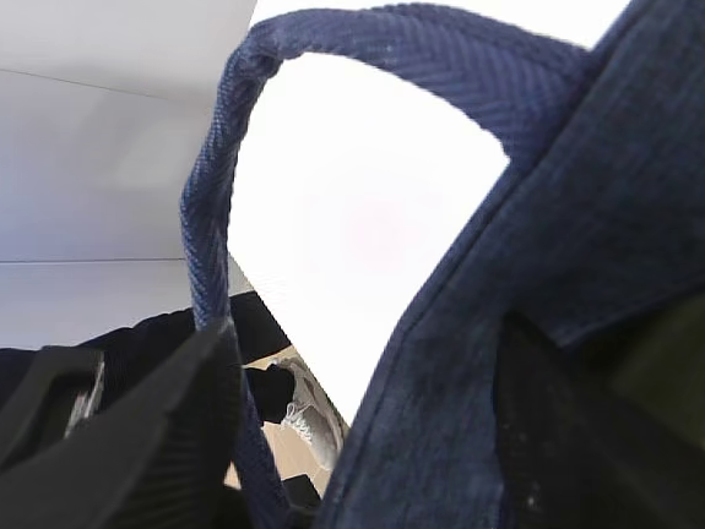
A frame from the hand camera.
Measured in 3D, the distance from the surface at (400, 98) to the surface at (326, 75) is 9 cm.
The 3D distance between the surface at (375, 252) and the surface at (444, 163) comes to 9 cm.
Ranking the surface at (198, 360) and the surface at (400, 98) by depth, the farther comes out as the surface at (400, 98).
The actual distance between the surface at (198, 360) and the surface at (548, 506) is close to 6 cm.
